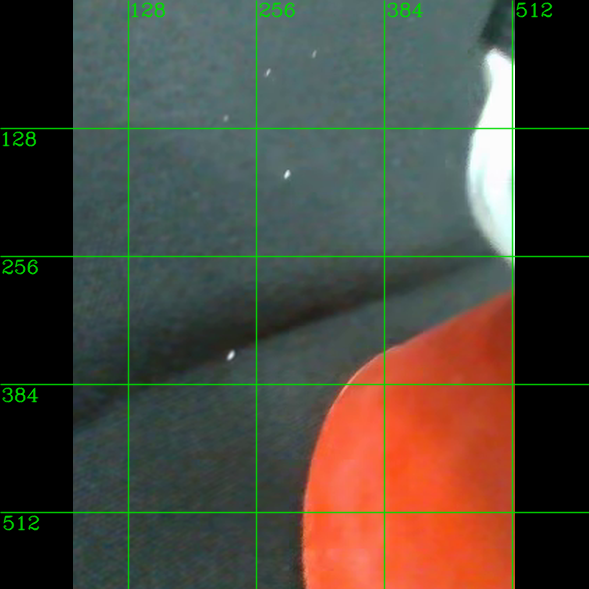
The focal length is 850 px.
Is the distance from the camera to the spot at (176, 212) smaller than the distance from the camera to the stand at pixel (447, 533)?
No

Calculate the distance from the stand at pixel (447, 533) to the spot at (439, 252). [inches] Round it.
3 inches

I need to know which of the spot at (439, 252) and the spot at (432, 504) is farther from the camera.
The spot at (439, 252)

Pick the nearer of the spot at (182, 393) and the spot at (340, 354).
The spot at (182, 393)

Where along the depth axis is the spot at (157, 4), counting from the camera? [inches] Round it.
6 inches

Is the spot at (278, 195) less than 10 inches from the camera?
Yes

